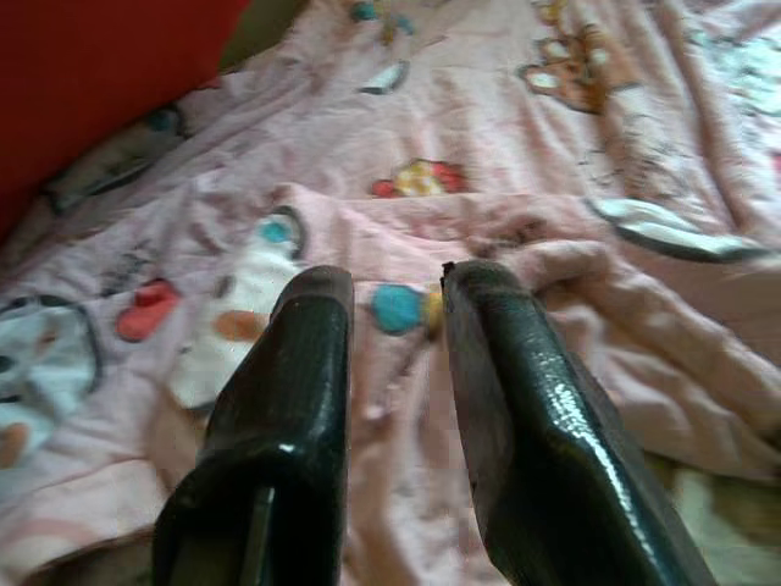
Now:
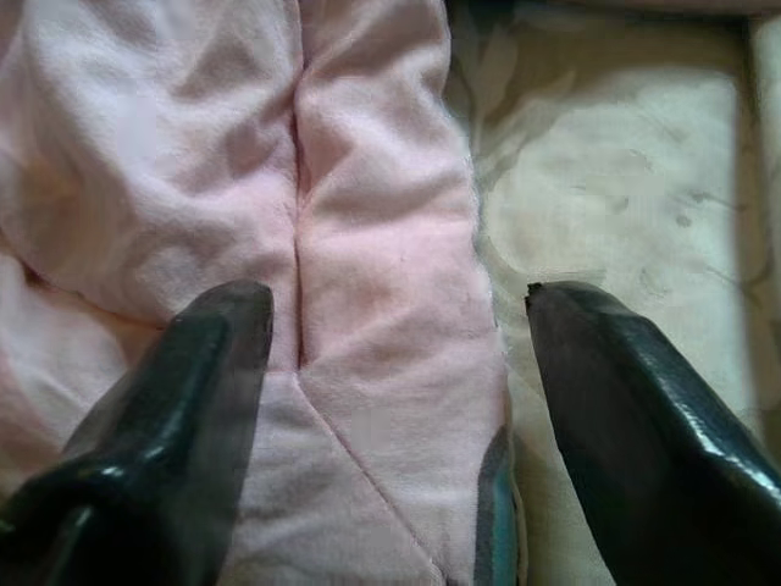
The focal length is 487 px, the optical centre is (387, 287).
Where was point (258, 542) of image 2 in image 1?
out of view
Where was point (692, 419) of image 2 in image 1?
on the gripper
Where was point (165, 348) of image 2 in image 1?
on the gripper
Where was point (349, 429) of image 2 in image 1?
out of view
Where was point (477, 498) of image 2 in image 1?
out of view
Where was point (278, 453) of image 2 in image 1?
out of view
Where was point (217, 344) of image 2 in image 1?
on the gripper
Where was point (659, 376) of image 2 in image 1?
on the gripper
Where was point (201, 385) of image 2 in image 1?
on the gripper
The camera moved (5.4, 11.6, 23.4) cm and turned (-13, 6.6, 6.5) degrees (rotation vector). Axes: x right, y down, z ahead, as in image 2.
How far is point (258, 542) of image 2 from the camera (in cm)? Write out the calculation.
Same point in image 1: out of view, so can't triangulate
Estimated depth ~ 8.4 cm
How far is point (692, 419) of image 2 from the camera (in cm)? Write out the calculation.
Same point in image 1: it moves with the camera, so can't triangulate
Estimated depth ~ 5.7 cm
